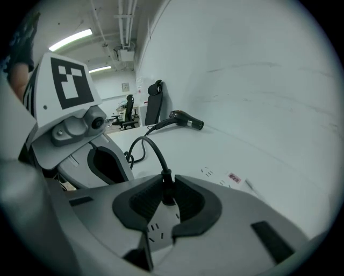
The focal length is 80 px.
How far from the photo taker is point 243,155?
0.215 metres

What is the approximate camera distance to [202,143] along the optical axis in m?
0.301

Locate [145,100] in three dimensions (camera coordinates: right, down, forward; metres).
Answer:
(-0.468, -0.636, 1.350)

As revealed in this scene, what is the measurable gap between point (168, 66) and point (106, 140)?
0.955 meters

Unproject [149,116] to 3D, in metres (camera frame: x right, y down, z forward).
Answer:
(-0.308, -0.280, 1.108)

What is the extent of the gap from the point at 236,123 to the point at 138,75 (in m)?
4.476

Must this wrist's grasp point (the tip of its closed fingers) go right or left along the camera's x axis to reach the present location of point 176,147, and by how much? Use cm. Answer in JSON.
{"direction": "right", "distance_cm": 2.3}

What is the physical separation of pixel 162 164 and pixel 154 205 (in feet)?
0.173

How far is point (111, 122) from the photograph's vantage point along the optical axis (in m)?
3.811

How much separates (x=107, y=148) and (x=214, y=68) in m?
0.526

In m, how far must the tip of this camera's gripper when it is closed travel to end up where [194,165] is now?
0.125

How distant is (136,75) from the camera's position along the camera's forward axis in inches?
151.37

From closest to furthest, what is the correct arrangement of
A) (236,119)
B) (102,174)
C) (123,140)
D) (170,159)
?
(102,174) → (170,159) → (236,119) → (123,140)

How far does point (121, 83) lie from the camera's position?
4.036m

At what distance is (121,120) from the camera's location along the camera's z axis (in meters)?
2.134

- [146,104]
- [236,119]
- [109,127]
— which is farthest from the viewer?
[109,127]

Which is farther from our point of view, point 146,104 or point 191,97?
point 146,104

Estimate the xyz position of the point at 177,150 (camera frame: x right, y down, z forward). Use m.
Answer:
(0.019, 0.047, 0.277)

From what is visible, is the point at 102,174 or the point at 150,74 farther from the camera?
the point at 150,74

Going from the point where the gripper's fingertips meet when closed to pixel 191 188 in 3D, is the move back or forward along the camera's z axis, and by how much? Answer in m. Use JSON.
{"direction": "back", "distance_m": 0.037}

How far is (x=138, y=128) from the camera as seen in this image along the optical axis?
1.641ft

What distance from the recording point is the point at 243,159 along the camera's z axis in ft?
0.643

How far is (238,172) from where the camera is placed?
135mm

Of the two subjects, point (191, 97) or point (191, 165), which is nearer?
point (191, 165)

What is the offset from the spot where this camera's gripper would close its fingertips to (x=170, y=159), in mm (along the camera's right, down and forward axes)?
(4, 14, 129)

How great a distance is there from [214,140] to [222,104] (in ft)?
0.622

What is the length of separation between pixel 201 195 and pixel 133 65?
20.014 feet
